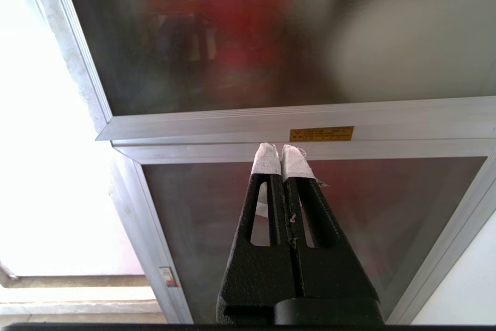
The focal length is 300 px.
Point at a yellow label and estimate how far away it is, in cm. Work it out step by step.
Position in the image: (339, 134)
Edge pixels: (289, 136), (352, 133)
Size in the image = sqrt((352 - 289)^2 + (136 - 133)^2) = 63 px
Physical size: about 9.0 cm
Depth = focal length * physical size / size in the image = 300 * 9.0 / 63 = 42.9 cm
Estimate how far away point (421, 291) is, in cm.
74.2
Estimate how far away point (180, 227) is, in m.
0.562
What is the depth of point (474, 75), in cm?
37.7
